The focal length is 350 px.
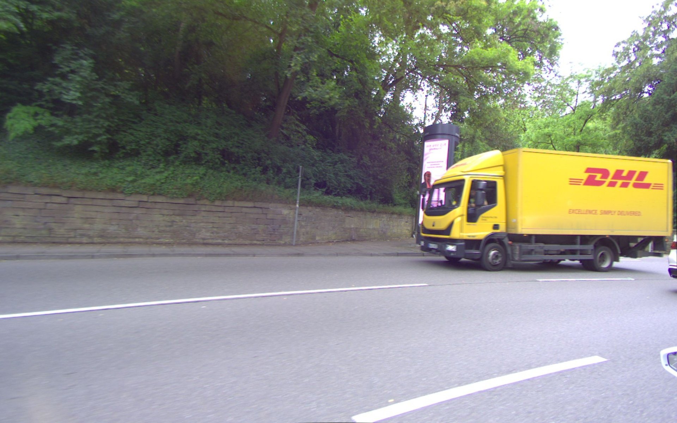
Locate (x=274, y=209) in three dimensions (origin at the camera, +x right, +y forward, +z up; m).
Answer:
(-2.47, 12.96, 0.18)

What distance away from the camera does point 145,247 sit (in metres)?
9.05

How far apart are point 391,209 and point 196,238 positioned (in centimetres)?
1075

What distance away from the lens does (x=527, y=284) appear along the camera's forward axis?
7294 mm

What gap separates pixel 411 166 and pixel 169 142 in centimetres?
1619

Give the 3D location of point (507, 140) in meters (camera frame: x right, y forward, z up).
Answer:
(13.45, 28.11, 5.70)

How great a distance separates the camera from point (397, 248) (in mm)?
12050

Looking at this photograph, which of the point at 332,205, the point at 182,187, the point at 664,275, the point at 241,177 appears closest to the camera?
the point at 664,275

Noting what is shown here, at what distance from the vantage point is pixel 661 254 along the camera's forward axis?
7217 millimetres

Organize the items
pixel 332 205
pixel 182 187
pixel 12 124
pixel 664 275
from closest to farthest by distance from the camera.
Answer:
pixel 664 275
pixel 12 124
pixel 182 187
pixel 332 205

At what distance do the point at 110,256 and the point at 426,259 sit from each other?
8267mm

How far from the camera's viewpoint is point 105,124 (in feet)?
37.0

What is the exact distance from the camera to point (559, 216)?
31.5 ft

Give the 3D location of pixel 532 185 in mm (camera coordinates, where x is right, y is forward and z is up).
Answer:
(5204, 9421, 738)

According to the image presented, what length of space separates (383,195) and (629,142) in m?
23.5

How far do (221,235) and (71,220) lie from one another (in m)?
4.26

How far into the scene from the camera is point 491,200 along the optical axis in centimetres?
884

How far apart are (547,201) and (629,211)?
9.64 feet

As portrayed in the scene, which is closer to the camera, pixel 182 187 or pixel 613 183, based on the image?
pixel 613 183

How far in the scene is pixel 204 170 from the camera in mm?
12707

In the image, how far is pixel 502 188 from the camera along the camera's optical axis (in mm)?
9941

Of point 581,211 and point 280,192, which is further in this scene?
point 280,192

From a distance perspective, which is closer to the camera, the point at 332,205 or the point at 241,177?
the point at 241,177
